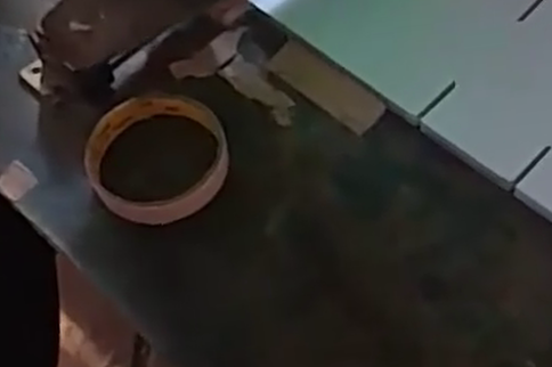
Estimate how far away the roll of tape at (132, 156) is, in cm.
50.9
